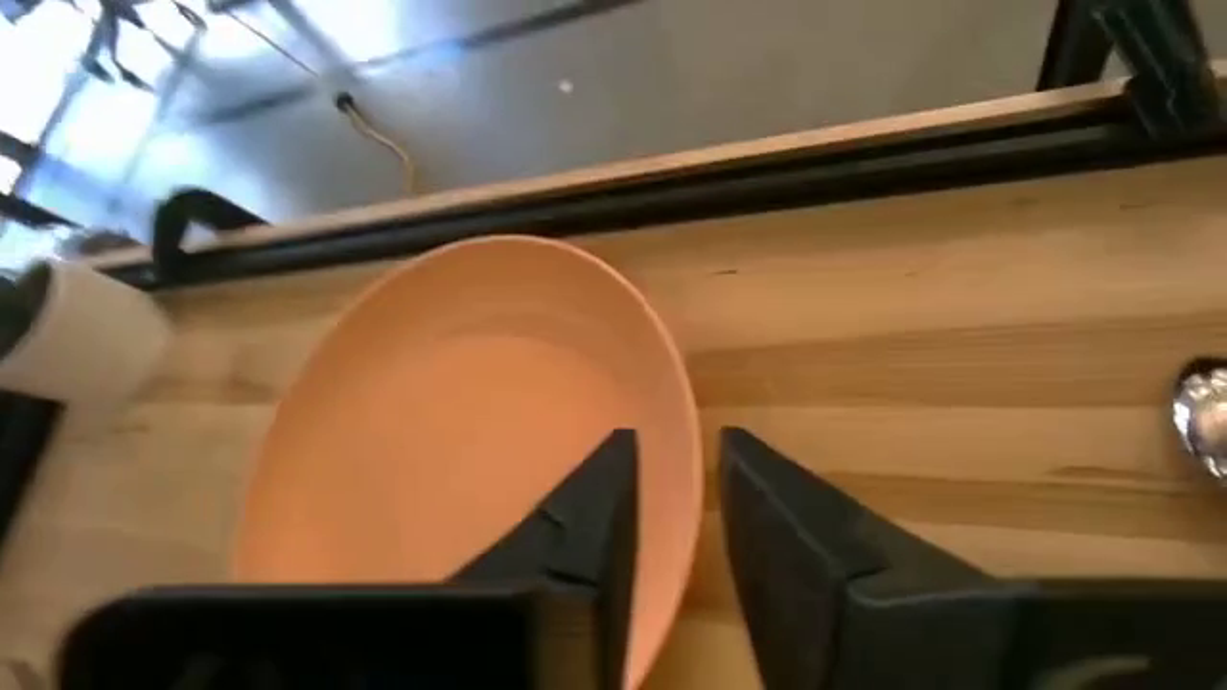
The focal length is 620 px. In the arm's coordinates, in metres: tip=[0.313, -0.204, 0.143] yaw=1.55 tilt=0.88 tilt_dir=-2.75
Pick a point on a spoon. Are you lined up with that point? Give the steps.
Spoon: at (1199, 395)
Where the gripper would land, going straight down: (829, 546)
Gap right in the picture ≈ 0.126 m
Gap up in the picture ≈ 0.043 m
Picture right, in the arm's axes = (cos(yaw), sin(yaw)) = (cos(1.55), sin(1.55)) = (0.021, 1.000)
Picture up, in the arm's axes = (-sin(yaw), cos(yaw)) = (-1.000, 0.021)
Move = gap right × picture right + gap up × picture up = 0.126 × (0.021, 1.000) + 0.043 × (-1.000, 0.021) = (-0.040, 0.127) m
New position = tip + move = (0.313, -0.204) + (-0.040, 0.127) = (0.273, -0.077) m
Distance to move = √((-0.040)² + 0.127²) = 0.133 m
Lined up (within 0.02 m)? 0.133 ≥ 0.02, so no
